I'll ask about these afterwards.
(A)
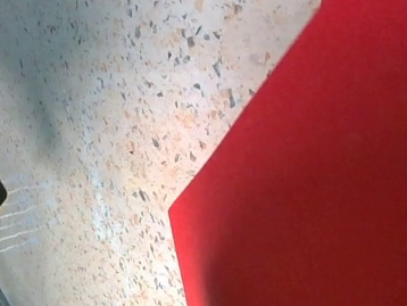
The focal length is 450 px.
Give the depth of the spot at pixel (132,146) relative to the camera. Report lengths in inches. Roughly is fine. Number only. 6
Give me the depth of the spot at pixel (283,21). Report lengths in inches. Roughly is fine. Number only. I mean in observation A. 4
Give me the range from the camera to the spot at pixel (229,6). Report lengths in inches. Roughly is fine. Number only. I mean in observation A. 4
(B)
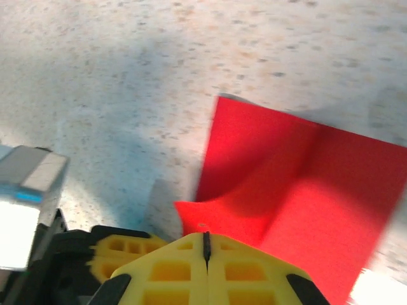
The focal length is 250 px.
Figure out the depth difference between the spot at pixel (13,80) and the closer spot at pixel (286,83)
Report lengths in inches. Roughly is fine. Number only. 9
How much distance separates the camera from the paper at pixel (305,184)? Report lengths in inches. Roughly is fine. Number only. 5
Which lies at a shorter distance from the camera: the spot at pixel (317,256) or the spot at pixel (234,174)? spot at pixel (317,256)
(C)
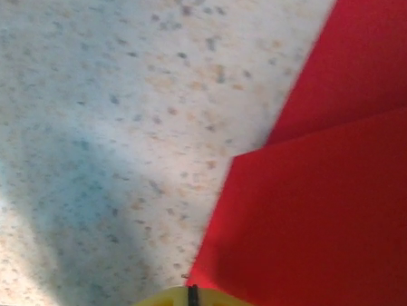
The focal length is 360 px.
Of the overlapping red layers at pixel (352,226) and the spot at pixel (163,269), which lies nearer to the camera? overlapping red layers at pixel (352,226)
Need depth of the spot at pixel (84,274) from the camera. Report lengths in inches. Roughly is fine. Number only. 6
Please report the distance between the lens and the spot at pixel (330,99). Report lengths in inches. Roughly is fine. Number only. 3
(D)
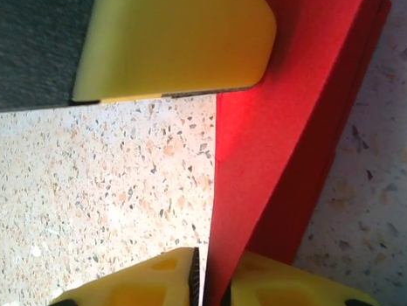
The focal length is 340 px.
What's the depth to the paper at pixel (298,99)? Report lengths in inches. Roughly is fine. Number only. 3
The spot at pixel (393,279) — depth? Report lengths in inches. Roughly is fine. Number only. 3
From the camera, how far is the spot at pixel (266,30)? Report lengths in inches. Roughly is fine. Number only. 3
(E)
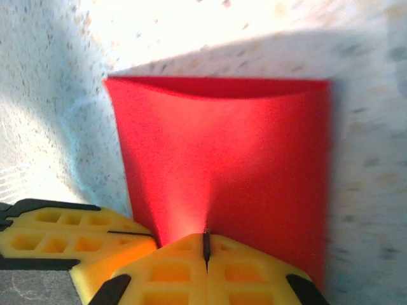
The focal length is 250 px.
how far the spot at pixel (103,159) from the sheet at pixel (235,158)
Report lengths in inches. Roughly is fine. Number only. 3
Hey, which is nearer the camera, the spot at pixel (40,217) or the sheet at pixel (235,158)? sheet at pixel (235,158)
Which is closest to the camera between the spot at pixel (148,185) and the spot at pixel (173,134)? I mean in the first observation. spot at pixel (173,134)
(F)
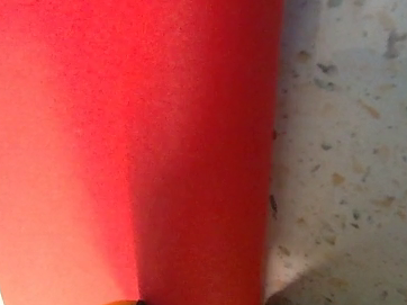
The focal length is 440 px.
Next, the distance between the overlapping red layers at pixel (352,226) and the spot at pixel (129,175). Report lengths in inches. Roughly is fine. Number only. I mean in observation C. 3
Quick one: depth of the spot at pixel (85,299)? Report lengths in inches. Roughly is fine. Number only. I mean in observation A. 10
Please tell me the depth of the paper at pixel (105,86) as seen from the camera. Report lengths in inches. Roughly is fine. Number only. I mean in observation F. 3
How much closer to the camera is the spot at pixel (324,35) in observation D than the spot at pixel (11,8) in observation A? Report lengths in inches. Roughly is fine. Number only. 7
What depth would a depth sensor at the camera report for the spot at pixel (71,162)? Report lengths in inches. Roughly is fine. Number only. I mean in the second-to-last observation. 7
